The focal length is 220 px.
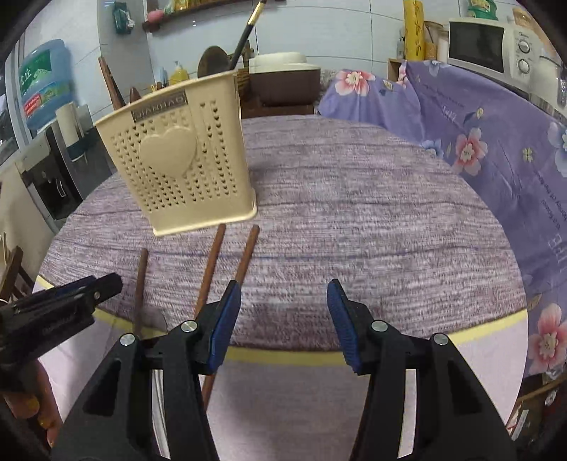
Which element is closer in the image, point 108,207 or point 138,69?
point 108,207

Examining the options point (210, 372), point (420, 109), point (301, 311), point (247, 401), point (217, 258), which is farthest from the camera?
point (420, 109)

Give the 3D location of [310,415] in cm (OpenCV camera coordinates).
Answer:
(1.7, 12.2, 10.3)

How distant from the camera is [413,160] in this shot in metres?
0.311

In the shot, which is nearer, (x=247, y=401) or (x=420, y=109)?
(x=247, y=401)

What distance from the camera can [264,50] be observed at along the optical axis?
820 mm

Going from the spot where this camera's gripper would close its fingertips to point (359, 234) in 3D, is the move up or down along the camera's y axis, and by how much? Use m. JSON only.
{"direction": "up", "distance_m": 0.031}

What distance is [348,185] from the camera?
271 millimetres

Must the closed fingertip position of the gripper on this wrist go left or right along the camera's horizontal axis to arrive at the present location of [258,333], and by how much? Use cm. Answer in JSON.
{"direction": "left", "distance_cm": 2.0}

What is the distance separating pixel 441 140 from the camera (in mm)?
589

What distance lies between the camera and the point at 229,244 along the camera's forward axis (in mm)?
218

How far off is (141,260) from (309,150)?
11.97 inches

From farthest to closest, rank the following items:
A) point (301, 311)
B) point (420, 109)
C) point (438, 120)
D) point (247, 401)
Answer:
point (420, 109) → point (438, 120) → point (301, 311) → point (247, 401)

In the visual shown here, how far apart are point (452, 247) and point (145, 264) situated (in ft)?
1.090

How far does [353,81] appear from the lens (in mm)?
574

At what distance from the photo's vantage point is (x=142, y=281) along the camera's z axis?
190mm

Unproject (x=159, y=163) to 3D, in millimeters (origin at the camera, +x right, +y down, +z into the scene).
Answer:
(-116, -62, 173)

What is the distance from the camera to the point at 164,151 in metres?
0.166

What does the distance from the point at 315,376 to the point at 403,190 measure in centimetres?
24.2

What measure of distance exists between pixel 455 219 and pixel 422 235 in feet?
0.214

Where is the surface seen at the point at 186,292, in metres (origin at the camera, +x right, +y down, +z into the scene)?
(-0.090, 0.058, 0.180)

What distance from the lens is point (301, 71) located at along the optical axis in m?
0.532

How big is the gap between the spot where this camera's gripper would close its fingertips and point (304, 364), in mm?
60

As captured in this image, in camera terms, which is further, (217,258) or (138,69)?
(138,69)

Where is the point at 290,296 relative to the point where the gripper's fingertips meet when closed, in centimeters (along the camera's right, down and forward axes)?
(0.5, 1.9, 4.3)

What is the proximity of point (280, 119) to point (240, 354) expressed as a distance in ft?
1.683

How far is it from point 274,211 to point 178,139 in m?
0.131
